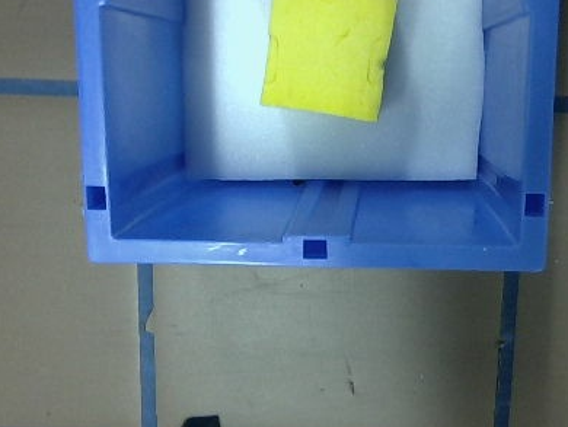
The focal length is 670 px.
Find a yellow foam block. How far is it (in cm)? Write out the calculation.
Location: (329, 32)
Opposite edges: (269, 41), (384, 59)
Apparent size = √((384 − 269)² + (59 − 41)²) = 116 px
True size ≈ 5.6 cm
Distance from the camera = focal length × true size ÷ apparent size = 670 × 5.6 ÷ 116 = 32.3 cm
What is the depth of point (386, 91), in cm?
38.9
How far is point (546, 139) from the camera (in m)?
0.29
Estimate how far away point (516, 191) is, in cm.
30.1
